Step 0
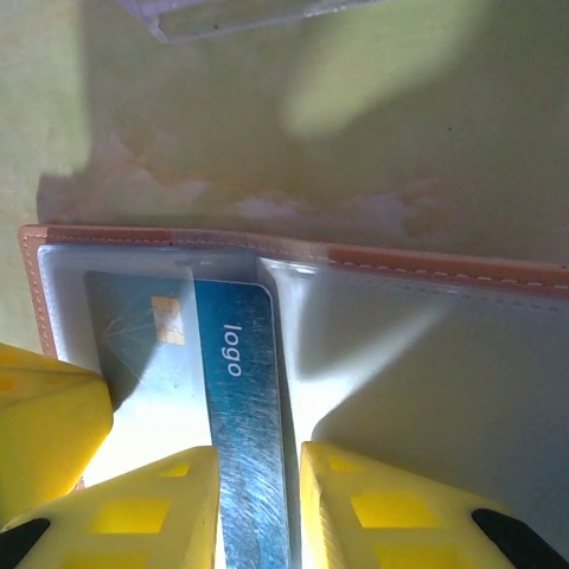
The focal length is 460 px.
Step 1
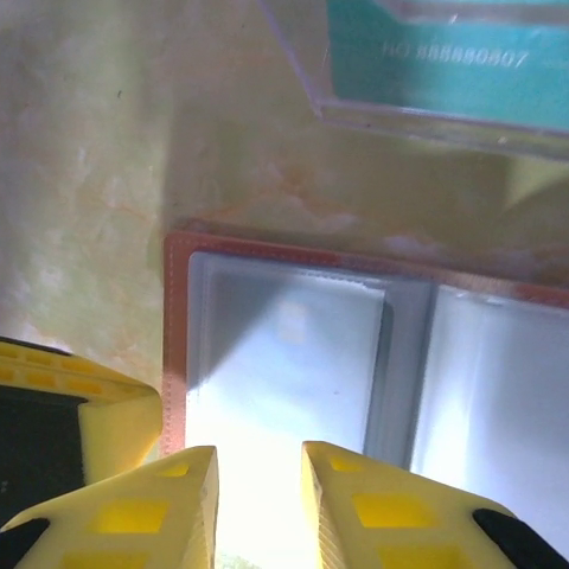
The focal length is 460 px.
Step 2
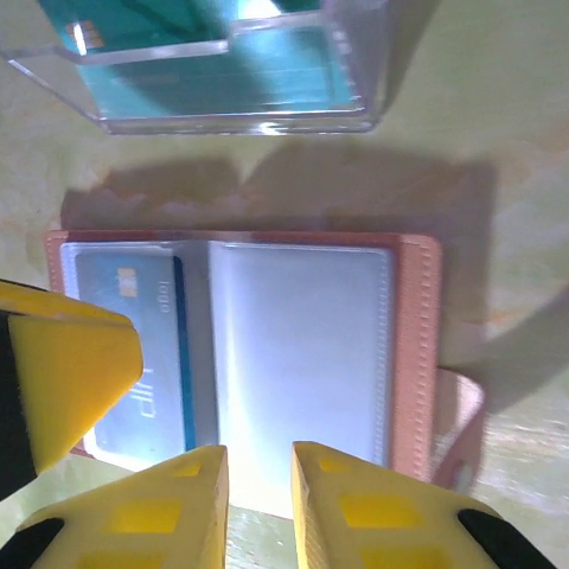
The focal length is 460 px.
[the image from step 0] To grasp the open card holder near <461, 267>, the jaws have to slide right.
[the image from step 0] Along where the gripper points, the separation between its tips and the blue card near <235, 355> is 15 mm.
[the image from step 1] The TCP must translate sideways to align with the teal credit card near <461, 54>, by 39 mm right.
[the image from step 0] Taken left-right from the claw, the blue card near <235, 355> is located 5 mm left.
